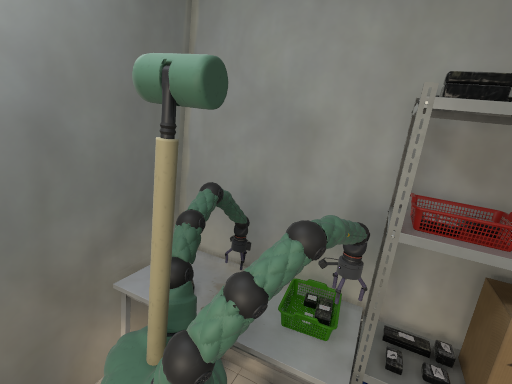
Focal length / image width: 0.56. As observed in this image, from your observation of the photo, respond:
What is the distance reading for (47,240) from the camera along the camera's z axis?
4.094 feet

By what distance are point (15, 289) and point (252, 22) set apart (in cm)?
168.0

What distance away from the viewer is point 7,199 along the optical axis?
1082 millimetres

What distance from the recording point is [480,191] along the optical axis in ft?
4.210

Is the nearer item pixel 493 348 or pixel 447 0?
pixel 493 348

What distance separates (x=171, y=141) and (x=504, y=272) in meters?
1.520

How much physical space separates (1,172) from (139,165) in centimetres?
63.9

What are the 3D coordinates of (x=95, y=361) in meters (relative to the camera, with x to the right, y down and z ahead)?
(-0.901, 0.952, 1.633)

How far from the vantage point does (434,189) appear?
1.357 metres

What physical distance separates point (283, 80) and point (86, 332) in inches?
67.00

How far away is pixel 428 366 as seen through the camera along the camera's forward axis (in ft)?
3.800

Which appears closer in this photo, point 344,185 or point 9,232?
point 9,232

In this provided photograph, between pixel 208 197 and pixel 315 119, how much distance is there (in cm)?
75.5

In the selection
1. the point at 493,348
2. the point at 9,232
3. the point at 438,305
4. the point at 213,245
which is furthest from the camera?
the point at 213,245

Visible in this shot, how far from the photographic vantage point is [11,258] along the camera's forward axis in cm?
113.6

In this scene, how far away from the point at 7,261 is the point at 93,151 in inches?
21.70

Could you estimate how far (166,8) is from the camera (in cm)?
156.5

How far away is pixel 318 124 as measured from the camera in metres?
1.531

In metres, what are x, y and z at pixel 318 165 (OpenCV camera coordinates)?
(0.337, -0.143, 1.567)

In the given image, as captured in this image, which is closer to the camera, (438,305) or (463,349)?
(463,349)

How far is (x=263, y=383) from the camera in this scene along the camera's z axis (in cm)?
191.5

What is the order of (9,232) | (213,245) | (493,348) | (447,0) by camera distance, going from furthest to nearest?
(213,245)
(447,0)
(9,232)
(493,348)

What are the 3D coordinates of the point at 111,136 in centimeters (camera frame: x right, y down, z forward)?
(-70.8, -27.2, 142.4)
